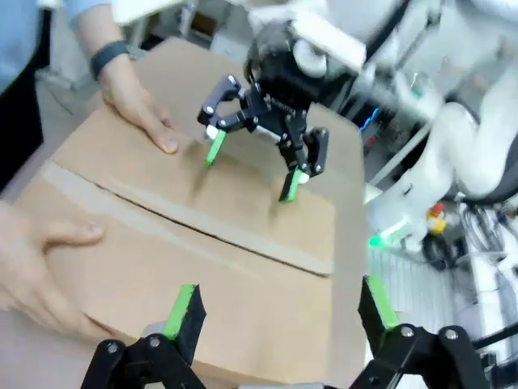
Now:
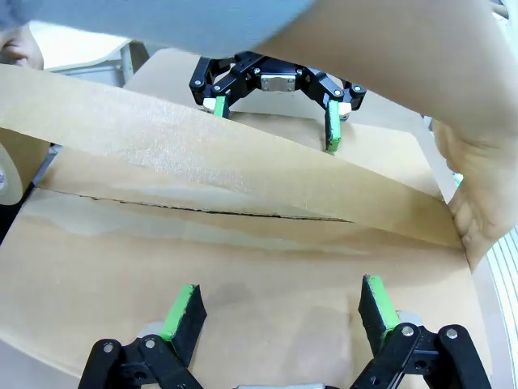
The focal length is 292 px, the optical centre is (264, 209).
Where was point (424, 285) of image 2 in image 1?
[291, 311]
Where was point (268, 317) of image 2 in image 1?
hidden
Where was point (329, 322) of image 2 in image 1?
[225, 313]
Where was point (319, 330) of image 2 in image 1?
[217, 315]
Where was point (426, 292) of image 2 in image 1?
[290, 316]
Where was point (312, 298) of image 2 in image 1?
[219, 296]
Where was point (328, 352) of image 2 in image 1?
[219, 329]
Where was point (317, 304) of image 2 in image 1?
[221, 300]
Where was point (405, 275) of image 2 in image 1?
[281, 301]
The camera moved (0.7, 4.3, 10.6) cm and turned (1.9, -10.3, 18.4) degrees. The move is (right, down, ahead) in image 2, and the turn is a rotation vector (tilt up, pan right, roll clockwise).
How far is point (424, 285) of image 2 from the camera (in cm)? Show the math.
Match in image 1: (291, 311)
Lens distortion: too large to triangulate
Depth ≈ 16.6 cm
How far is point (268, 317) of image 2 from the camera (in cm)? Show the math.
Match in image 1: hidden, so can't triangulate
Depth ≈ 15.4 cm
